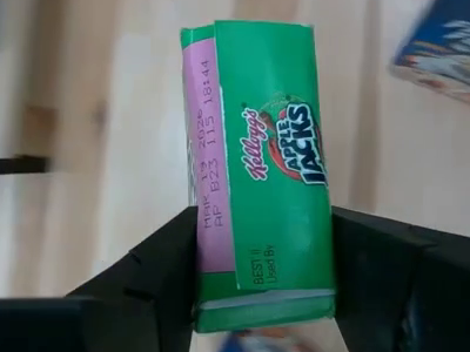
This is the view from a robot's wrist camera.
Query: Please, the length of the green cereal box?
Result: That's around 7.2 cm.
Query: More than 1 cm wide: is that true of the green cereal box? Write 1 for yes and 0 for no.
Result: 1
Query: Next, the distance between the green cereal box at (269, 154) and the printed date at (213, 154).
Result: roughly 1.3 cm
